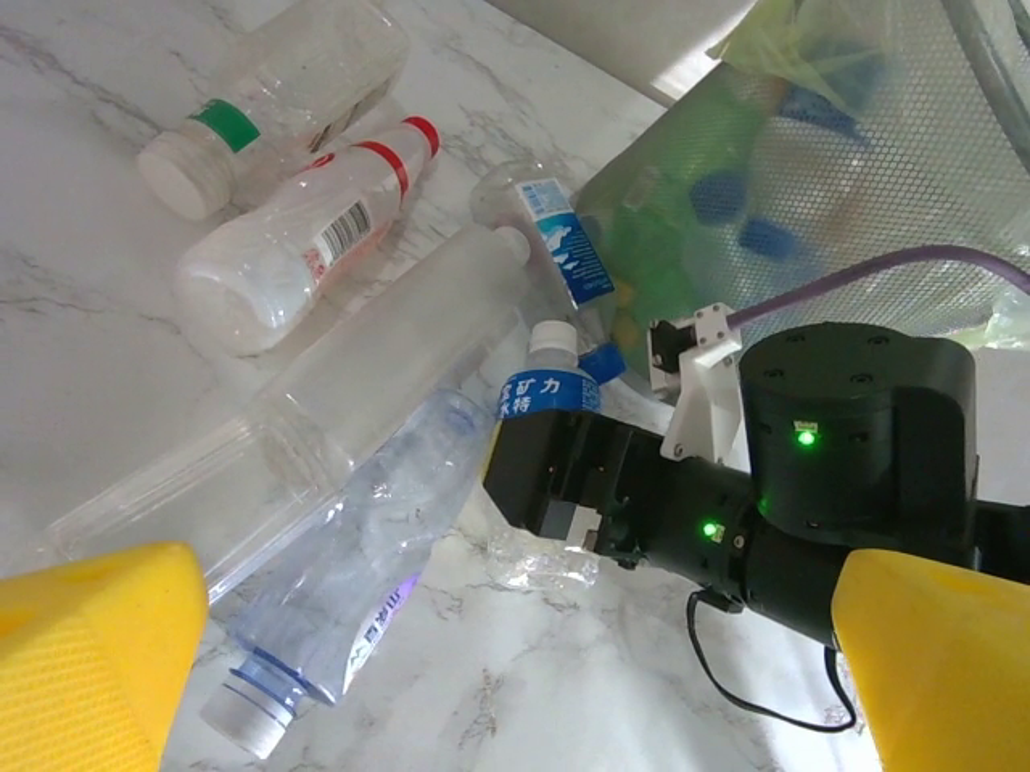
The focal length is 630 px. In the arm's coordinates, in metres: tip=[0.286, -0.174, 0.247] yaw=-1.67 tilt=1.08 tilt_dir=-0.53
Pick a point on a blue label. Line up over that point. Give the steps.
Blue label: at (539, 386)
Going straight down, the gripper lands at: (178, 624)
Offset right in the image ≈ 0.156 m
Offset up in the image ≈ 0.136 m
Image right, in the arm's axes = (cos(yaw), sin(yaw)) = (cos(-1.67), sin(-1.67)) = (-0.099, -0.995)
Image up, in the arm's axes = (-sin(yaw), cos(yaw)) = (0.995, -0.099)
Move = offset right × image right + offset up × image up = 0.156 × (-0.099, -0.995) + 0.136 × (0.995, -0.099) = (0.120, -0.169) m
New position = tip + move = (0.286, -0.174) + (0.120, -0.169) = (0.406, -0.343) m
Length of the move = √(0.120² + (-0.169)²) = 0.207 m
Lined up before moving (within 0.02 m)? 0.207 ≥ 0.02, so no
